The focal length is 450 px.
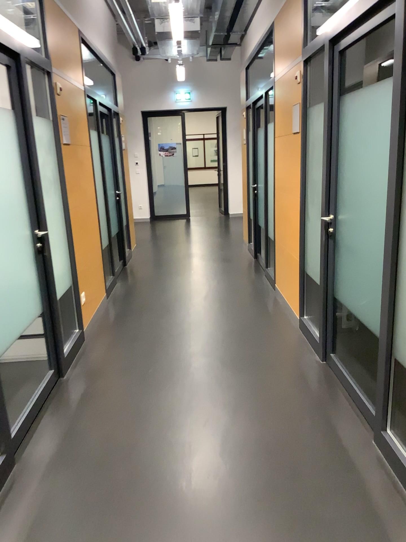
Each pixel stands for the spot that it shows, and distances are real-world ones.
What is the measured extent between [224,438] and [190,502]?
458mm

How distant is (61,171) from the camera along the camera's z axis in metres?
3.64

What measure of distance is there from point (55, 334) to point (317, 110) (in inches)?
91.4

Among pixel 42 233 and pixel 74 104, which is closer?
pixel 42 233

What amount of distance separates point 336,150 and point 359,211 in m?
0.58

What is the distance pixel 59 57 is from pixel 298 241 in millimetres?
2457

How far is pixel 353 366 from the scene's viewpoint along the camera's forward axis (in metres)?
2.94

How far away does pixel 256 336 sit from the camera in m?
3.63

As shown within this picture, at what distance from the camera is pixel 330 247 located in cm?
290

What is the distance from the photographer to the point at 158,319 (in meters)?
4.12

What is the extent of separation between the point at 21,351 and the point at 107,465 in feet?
4.73

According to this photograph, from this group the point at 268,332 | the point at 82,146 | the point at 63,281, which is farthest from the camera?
the point at 82,146

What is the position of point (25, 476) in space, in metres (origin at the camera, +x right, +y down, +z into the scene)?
(-0.83, 0.99, 2.13)

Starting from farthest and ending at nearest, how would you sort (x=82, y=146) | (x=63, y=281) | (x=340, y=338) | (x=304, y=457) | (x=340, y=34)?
(x=82, y=146) → (x=63, y=281) → (x=340, y=338) → (x=340, y=34) → (x=304, y=457)

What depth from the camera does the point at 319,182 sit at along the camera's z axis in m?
3.01

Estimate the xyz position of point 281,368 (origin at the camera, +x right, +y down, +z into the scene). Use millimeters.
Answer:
(536, 699, 3066)

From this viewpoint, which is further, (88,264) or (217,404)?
(88,264)

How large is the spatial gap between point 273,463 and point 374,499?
0.46 metres

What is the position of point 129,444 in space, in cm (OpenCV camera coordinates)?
(-38, 92, 233)

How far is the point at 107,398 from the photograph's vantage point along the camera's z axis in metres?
2.80

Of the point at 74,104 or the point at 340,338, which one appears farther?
the point at 74,104

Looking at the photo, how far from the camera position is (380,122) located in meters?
1.98

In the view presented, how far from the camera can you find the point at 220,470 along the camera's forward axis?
211 cm
